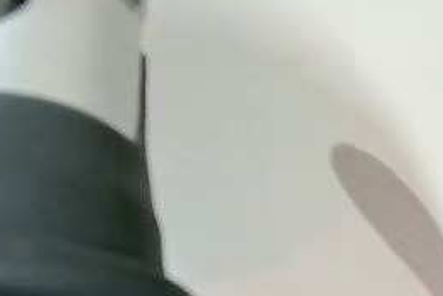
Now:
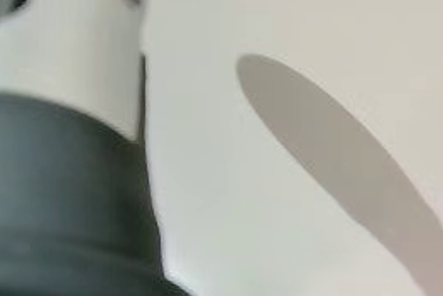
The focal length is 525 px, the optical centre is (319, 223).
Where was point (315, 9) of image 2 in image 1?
[253, 18]
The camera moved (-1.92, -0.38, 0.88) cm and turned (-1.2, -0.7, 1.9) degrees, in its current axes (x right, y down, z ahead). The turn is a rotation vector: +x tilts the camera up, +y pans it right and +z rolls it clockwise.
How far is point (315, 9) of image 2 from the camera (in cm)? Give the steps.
Same point in image 1: (253, 18)
Lens distortion: small
Corrected for the turn = (253, 18) rotated by (1.2, 0.7, -1.9) degrees = (252, 8)
Parallax in x = 252 - 315 = -63 px
Pixels from centre = 252 - 319 = -67 px
Depth = (focal length * move right - pixels from centre * move ahead) / parallax = (525 * (-1.92) - (-67) * 0.88) / (-63) = (-1008 - (-58.96)) / (-63) = -949.04 / (-63) = 15.1 cm
